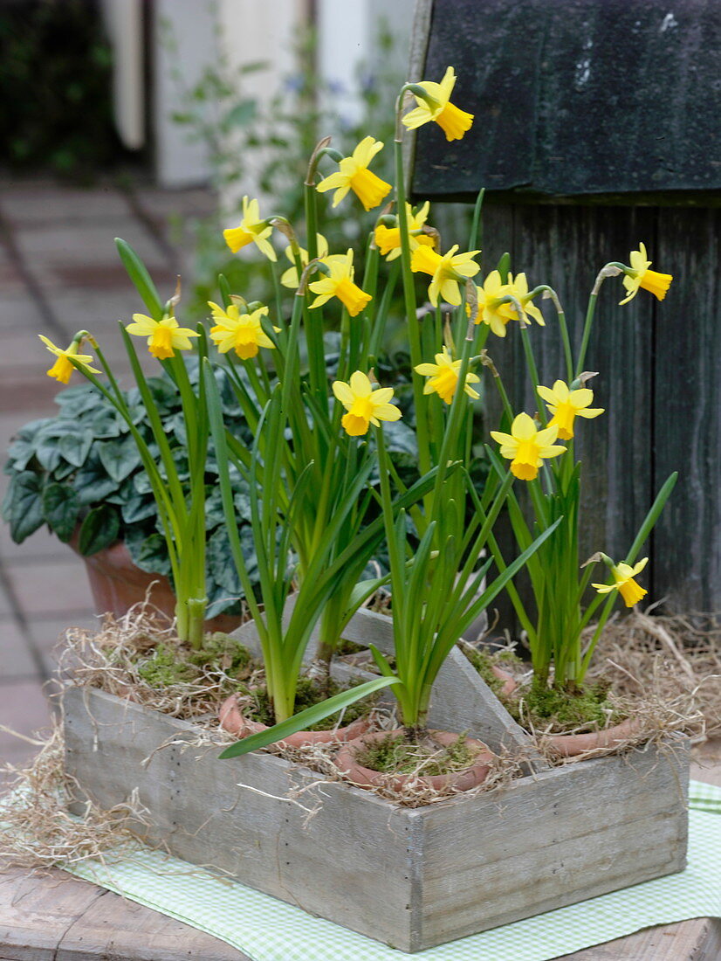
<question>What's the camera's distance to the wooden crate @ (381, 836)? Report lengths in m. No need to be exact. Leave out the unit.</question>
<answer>1.3</answer>
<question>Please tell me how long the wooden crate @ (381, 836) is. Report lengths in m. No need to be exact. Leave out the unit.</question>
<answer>0.4</answer>
